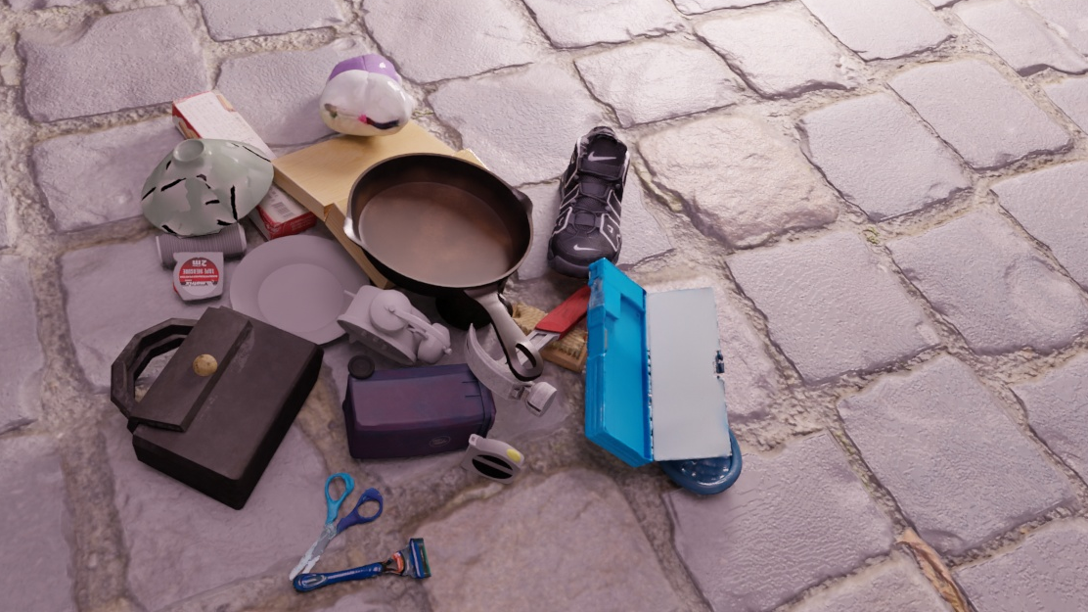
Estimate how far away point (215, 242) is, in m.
1.12
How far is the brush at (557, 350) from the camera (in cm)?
112.9
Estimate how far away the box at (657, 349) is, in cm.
105.5
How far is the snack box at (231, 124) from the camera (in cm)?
123.9
